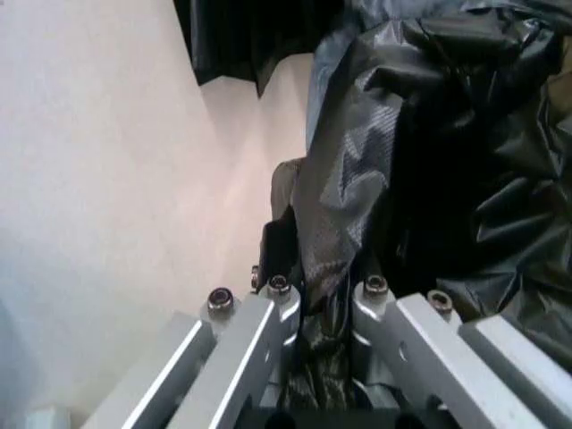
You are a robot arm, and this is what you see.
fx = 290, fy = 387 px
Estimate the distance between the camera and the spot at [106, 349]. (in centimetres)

41.4 centimeters

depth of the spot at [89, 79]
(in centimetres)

29.3 centimeters

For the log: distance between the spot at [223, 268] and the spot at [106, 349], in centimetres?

19.2 centimeters

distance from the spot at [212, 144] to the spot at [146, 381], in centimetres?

31.1 centimeters

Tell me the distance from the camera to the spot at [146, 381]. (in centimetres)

6.0 centimeters

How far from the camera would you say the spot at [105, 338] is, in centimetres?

40.7 centimeters

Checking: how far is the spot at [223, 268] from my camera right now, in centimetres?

41.7 centimeters

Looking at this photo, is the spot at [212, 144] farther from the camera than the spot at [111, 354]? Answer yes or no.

No

